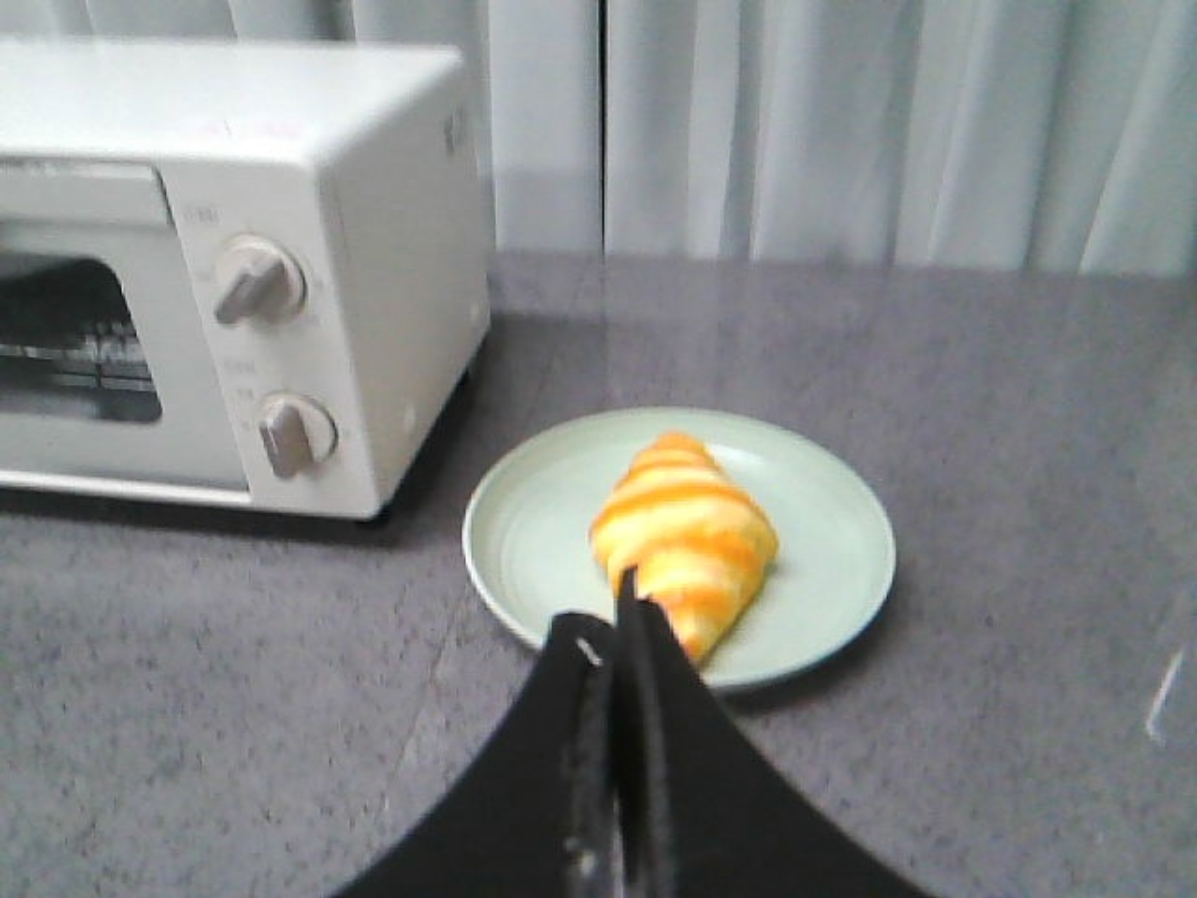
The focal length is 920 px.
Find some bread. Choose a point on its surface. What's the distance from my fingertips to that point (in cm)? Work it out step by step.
Where the fingertips would meet: at (616, 680), depth ≈ 11.7 cm
Bread: at (676, 522), depth ≈ 39.7 cm
Ahead = object depth - fingertip depth = 39.7 - 11.7 = 28.0 cm
Right of the fingertips ≈ 3.3 cm
Down from the fingertips ≈ 0.9 cm
Distance = √(ahead² + right² + down²) = √(28.0² + 3.3² + 0.9²) = 28.2 cm
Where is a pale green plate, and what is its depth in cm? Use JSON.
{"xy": [530, 513], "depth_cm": 46.5}
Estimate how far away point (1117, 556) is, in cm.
44.8
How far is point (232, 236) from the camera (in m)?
0.357
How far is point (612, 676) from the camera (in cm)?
9.5
